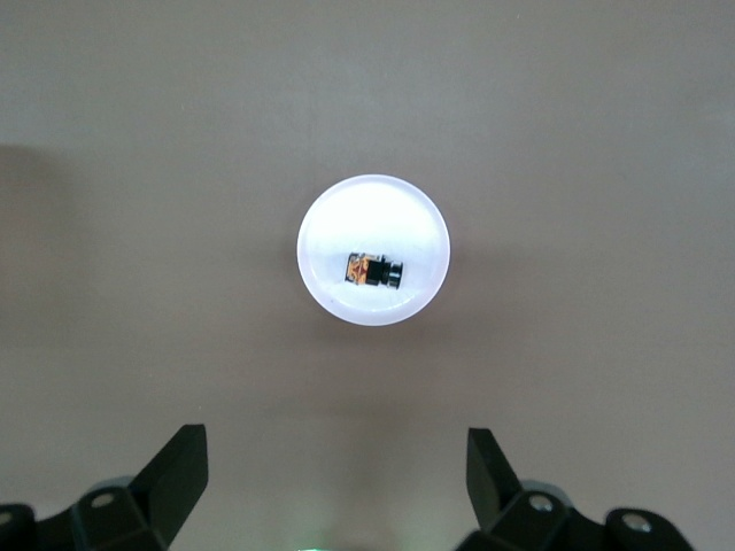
(1) Distance of the point at (202,235) relative to the point at (416,36) in millimetres?
Solution: 345 mm
(2) Distance of the point at (600,312) relative to the point at (414,229) in millimetres?
Solution: 263 mm
(3) Distance of the point at (592,132) relative to the point at (466,256) in millimetres?
Solution: 205 mm
(4) How far away does the point at (250,147) sit from the point where this was shot in millimetres?
Solution: 527 mm
(5) From this vantage point, how far off is the point at (202,235) in millimetres?
Solution: 550 mm
(6) Depth to the point at (414,229), please. In millimetres, please.
Solution: 541 mm
(7) If I'm looking through this camera, how far away is the point at (592,132) in millimetres?
Solution: 519 mm
